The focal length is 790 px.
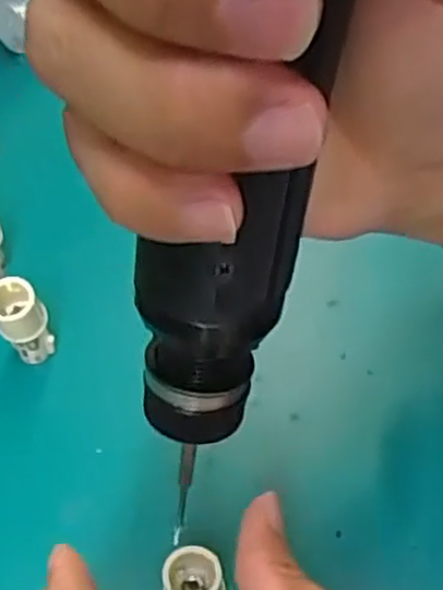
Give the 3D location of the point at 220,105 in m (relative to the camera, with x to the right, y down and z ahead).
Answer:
(0.000, -0.028, 0.123)

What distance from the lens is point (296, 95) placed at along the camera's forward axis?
12.5 cm

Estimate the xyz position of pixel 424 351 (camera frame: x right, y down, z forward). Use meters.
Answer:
(0.080, 0.023, 0.311)

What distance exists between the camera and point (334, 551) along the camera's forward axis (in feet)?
0.931

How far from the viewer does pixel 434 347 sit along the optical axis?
12.21 inches

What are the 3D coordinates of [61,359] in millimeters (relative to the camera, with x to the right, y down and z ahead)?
(-68, 28, 330)

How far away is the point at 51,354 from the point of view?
331 millimetres

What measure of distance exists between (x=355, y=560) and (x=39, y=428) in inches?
5.35

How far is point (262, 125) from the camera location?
0.413 ft

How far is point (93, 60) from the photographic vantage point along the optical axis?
12.7 centimetres

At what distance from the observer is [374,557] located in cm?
28.1

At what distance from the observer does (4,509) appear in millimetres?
294

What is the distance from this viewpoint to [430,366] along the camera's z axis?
1.014 ft
